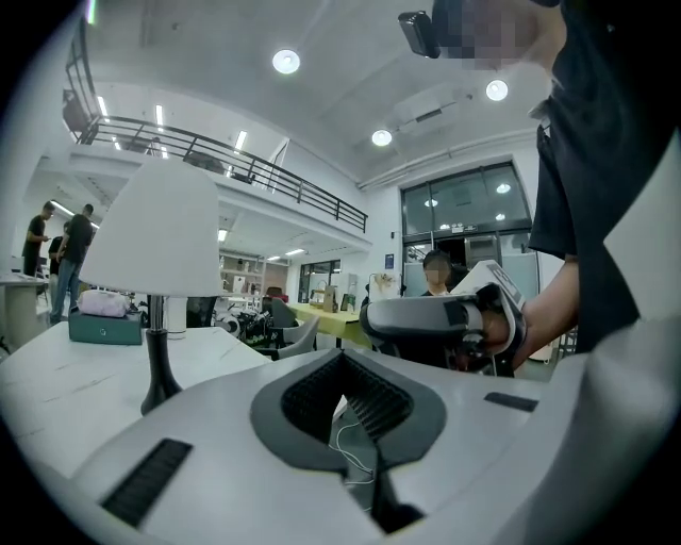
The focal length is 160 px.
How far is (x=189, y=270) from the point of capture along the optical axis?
0.146 meters

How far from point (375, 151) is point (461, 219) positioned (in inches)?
127.99

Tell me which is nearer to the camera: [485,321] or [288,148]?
[485,321]

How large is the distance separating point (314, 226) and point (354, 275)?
2.237m

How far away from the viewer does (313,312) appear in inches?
60.46

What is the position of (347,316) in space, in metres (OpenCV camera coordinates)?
(0.060, 0.403, 1.431)

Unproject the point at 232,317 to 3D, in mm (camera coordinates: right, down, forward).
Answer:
(-1659, 698, 2156)

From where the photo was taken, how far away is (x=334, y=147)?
13.464 ft

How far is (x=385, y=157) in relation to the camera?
4421mm

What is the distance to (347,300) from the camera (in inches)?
69.83

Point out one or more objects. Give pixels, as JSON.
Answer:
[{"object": "teal box", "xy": [103, 328]}, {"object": "white shade", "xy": [161, 228]}]

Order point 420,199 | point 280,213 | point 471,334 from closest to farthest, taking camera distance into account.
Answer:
point 471,334 < point 280,213 < point 420,199

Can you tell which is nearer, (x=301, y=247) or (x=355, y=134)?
(x=355, y=134)

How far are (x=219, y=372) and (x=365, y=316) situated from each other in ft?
1.344

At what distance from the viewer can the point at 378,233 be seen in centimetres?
499.5

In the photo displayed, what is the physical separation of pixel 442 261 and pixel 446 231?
3584 mm

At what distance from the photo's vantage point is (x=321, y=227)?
12.861 ft

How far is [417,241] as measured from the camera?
437.3 centimetres
